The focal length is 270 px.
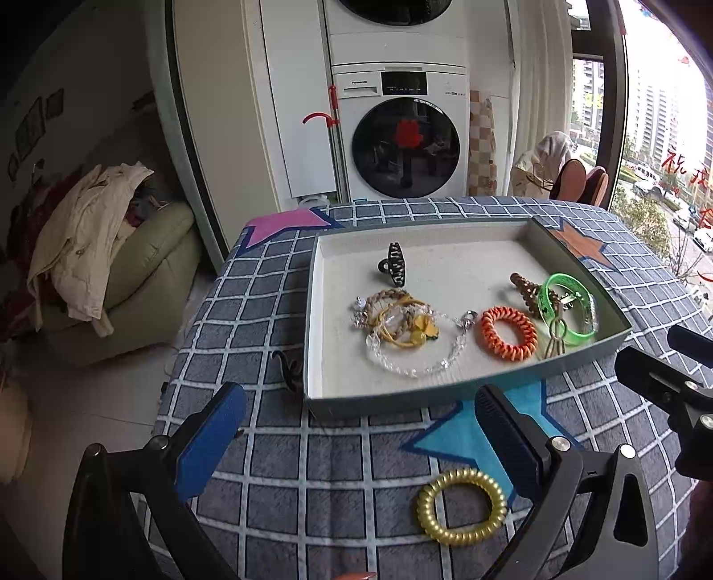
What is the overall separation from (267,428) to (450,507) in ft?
0.45

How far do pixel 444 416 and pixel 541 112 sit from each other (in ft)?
4.19

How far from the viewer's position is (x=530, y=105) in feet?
2.54

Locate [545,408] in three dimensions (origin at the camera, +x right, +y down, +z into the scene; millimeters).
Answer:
(141, 78, 163)

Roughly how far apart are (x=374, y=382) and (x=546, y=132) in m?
1.25

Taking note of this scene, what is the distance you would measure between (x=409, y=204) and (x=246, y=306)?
0.30 meters

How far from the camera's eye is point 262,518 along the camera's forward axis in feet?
0.43

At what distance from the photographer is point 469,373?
7.63 inches

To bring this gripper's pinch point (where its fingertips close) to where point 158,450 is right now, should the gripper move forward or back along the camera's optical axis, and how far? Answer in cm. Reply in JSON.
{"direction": "back", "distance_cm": 7.4}

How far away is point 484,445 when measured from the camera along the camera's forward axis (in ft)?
0.50

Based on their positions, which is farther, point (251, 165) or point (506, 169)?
point (506, 169)

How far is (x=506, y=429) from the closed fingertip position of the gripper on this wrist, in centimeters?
7.4

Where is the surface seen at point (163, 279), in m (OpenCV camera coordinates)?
(-0.629, -0.081, 0.720)

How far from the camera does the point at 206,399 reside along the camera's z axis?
0.20m

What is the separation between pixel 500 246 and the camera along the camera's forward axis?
314 millimetres

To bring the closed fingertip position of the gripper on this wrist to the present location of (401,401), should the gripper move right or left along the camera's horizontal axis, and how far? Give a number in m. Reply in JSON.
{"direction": "right", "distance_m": 0.027}

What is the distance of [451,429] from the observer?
0.17 metres

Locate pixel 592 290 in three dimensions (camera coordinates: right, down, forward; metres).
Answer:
(0.246, -0.016, 0.214)

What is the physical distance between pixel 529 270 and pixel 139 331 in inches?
44.65

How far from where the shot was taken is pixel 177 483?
4.9 centimetres

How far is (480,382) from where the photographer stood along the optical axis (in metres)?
0.16

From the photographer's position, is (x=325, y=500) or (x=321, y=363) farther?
(x=321, y=363)

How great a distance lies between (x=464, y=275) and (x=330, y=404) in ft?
0.65

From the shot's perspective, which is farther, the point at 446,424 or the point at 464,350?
the point at 464,350

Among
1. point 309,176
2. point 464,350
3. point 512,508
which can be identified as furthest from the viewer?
point 309,176

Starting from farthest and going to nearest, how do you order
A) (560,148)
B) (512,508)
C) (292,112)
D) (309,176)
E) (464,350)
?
(309,176) > (292,112) > (560,148) > (464,350) > (512,508)

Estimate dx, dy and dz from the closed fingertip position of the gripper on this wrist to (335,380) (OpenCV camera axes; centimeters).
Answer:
(-1.8, 2.2, 7.2)
